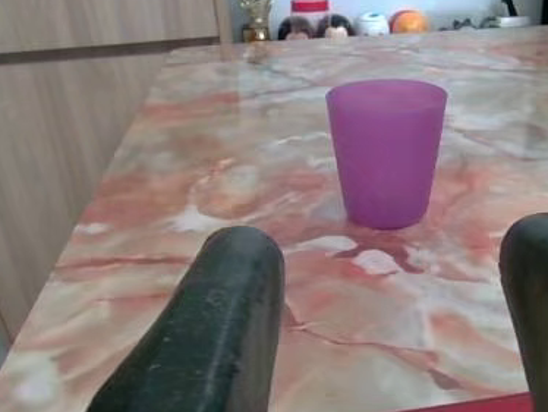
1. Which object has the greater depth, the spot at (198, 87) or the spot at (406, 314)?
The spot at (198, 87)
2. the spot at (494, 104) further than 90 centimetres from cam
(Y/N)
N
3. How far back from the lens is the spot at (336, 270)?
Approximately 33.9 centimetres
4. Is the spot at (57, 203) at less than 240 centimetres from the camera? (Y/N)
Y
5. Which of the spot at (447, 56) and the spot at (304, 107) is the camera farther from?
The spot at (447, 56)
